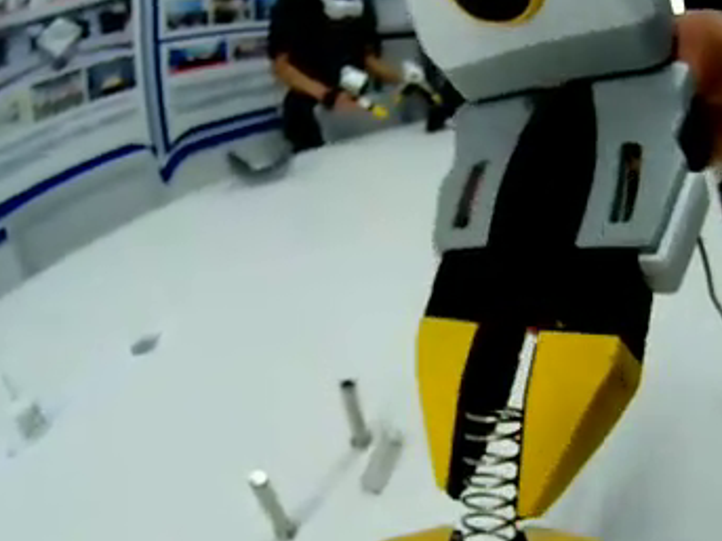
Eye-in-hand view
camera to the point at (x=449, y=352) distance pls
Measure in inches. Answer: About 4.4 in
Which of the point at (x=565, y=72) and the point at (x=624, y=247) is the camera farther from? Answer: The point at (x=565, y=72)
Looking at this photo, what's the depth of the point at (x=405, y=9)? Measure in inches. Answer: About 94.8 in
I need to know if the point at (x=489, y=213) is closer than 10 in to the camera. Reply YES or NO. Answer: YES
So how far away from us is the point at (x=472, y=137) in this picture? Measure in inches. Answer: About 5.7 in
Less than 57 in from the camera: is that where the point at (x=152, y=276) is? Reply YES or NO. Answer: YES
